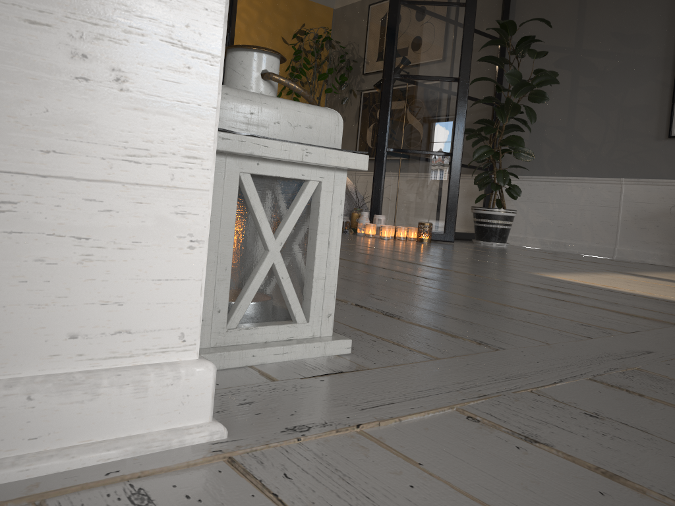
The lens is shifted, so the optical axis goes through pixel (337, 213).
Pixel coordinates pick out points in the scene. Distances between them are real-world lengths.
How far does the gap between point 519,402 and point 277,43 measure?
6.54m

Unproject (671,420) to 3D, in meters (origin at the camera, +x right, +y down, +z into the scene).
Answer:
(0.44, 0.27, 0.76)

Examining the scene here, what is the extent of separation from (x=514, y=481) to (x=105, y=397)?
1.25ft

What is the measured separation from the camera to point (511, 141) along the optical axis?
4227mm

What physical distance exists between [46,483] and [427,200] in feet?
13.1

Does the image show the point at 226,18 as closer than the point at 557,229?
Yes

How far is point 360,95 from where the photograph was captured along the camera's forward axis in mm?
6733

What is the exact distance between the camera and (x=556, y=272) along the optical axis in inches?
109

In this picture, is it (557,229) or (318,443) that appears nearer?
(318,443)

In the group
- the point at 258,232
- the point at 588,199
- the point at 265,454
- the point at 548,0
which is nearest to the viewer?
the point at 265,454

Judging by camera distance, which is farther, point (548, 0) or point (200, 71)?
point (548, 0)

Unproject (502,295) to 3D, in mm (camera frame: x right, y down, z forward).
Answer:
(509, 254, 1798)

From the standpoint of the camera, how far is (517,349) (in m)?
1.07

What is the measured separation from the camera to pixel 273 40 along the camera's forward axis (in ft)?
22.3

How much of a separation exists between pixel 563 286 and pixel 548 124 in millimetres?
2951

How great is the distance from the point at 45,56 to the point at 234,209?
1.23 feet

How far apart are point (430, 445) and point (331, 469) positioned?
0.13 m

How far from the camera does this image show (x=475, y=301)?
5.37ft

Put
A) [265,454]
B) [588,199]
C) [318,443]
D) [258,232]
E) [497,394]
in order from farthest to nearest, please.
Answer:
[588,199] > [258,232] > [497,394] > [318,443] > [265,454]

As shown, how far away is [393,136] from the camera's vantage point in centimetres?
438

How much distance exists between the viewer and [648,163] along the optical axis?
418 cm

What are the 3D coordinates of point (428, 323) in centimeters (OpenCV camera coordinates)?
(20, 24, 125)

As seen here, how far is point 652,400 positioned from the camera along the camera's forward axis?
0.84 m
